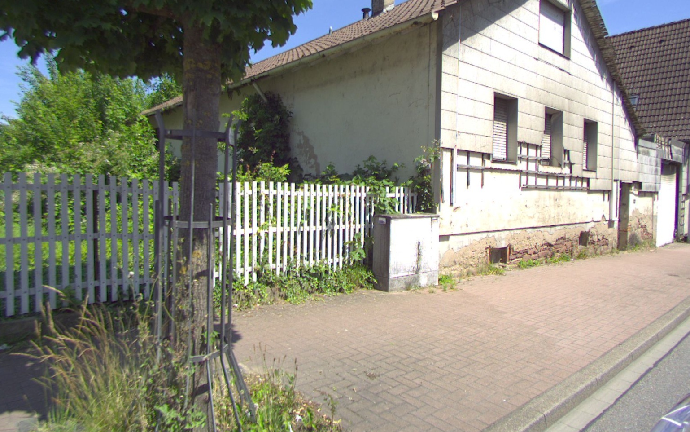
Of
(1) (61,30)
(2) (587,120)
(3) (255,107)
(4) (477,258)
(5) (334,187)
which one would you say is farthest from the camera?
(2) (587,120)

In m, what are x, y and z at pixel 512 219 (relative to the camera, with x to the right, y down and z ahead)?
(3.21, 0.06, 8.83)

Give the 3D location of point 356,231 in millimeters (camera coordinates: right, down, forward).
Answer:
(164, 212, 6545)

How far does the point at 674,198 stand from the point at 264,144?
16733mm

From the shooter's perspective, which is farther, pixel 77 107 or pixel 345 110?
pixel 77 107

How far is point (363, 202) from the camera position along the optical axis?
6.57 metres

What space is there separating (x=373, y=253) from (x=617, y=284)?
436 centimetres

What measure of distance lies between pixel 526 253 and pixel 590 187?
341 cm

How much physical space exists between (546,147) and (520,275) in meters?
3.48

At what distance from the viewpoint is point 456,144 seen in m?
7.33

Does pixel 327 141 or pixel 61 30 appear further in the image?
pixel 327 141

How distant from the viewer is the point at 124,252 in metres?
6.88

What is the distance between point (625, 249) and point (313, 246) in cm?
1140

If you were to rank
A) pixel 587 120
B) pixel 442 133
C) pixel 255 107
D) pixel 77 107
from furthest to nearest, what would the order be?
pixel 77 107 > pixel 587 120 > pixel 255 107 > pixel 442 133

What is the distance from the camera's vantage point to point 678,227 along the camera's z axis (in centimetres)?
1836

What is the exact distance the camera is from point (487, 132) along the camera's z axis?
8035 millimetres

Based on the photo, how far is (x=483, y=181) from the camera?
8072 millimetres

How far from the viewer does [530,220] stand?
370 inches

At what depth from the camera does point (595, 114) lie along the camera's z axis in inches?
449

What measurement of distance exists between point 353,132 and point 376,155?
72cm

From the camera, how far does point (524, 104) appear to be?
8.93 m

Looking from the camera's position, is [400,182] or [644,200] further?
[644,200]

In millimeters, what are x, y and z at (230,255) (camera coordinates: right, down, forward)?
(-1561, 521, 6026)
